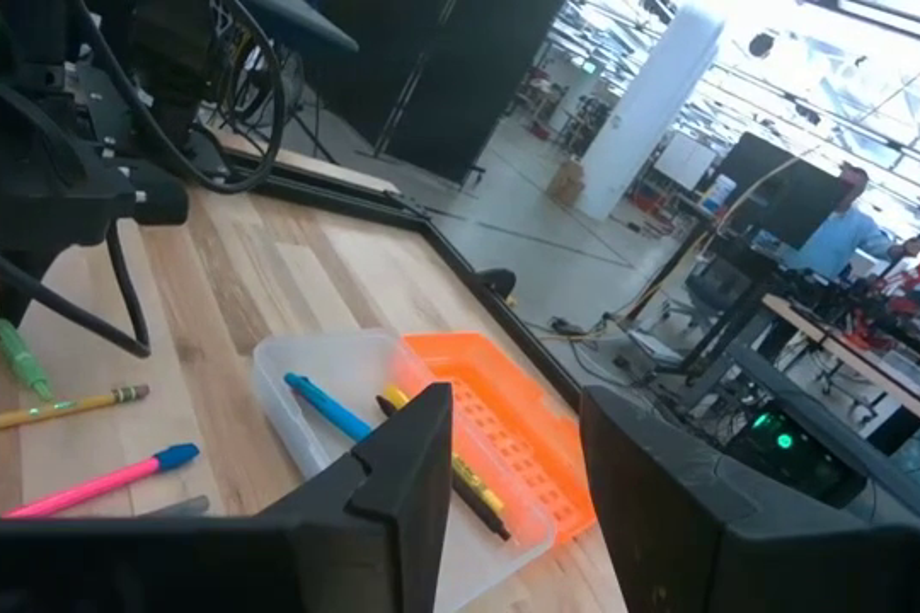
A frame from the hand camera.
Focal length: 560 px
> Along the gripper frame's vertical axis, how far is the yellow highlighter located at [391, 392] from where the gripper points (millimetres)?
Move the gripper 166mm down.
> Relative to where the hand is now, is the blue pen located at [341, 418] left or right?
Left, no doubt.
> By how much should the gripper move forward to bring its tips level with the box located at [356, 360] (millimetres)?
About 311mm.
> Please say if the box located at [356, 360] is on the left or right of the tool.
It's left for the box located at [356, 360].
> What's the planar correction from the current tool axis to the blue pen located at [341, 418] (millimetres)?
You'd move 99mm left and 153mm down.
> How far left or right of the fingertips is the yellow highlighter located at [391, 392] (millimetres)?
Approximately 73mm left.
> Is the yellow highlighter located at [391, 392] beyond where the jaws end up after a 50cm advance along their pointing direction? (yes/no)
No
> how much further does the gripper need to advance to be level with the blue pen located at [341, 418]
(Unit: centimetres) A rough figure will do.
24cm.
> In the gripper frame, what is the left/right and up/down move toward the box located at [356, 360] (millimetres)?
It's 100mm left and 140mm down in the gripper's frame.
